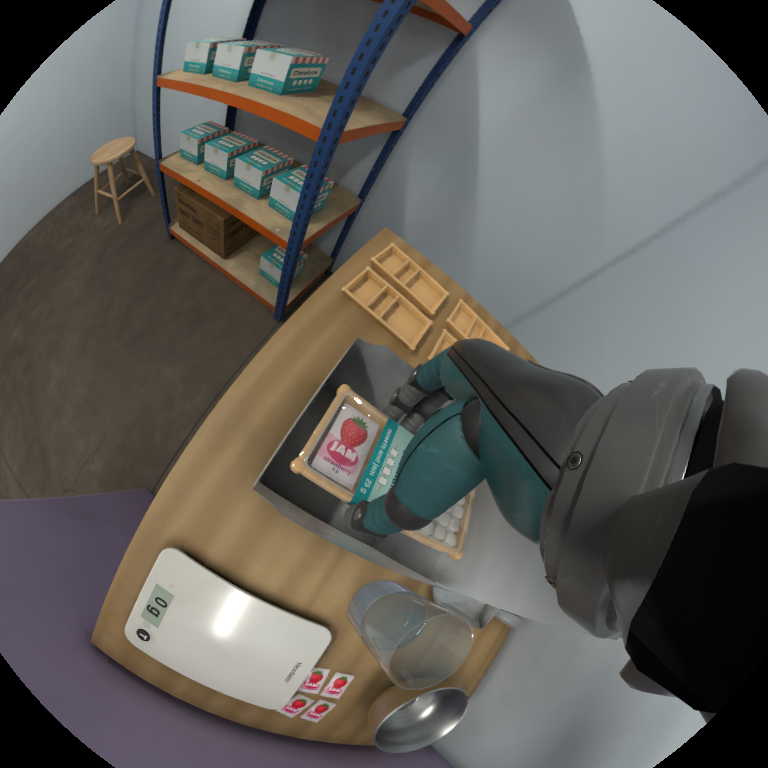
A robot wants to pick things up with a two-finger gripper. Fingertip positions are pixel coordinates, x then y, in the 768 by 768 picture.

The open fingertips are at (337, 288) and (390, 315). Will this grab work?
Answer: Yes

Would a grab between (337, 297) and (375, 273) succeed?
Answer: No

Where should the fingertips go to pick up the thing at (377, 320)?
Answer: [[360, 290], [402, 315]]

